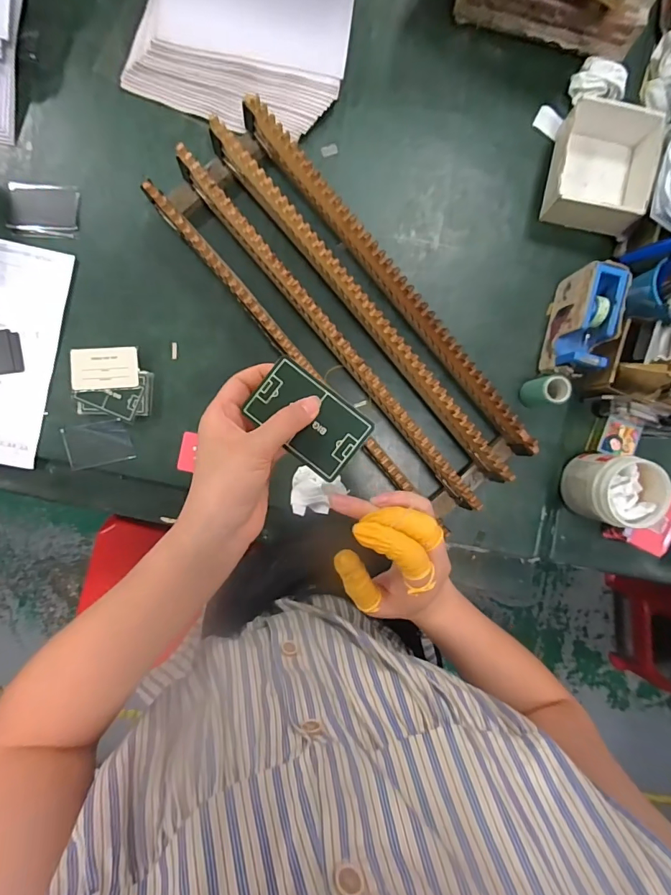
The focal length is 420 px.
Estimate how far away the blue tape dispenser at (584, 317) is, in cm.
58.1
